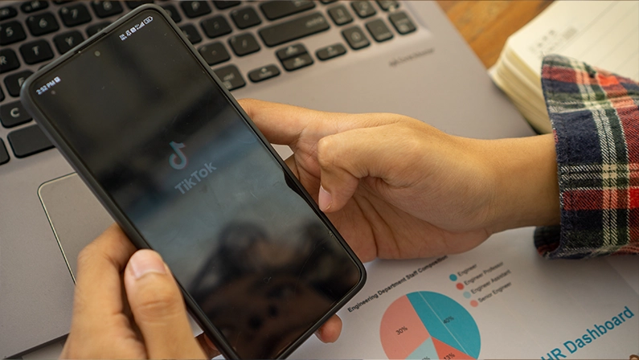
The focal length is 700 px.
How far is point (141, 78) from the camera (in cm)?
30.6
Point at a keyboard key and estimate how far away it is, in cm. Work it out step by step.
Position in the image: (293, 29)
Edges: (262, 38), (326, 21)
Size in the image = sqrt((326 - 262)^2 + (38 - 21)^2) = 66 px
Real size: about 3.8 cm
Distance = focal length * real size / size in the image = 700 * 3.8 / 66 = 40.3 cm
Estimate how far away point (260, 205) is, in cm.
31.9
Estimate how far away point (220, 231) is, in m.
0.311
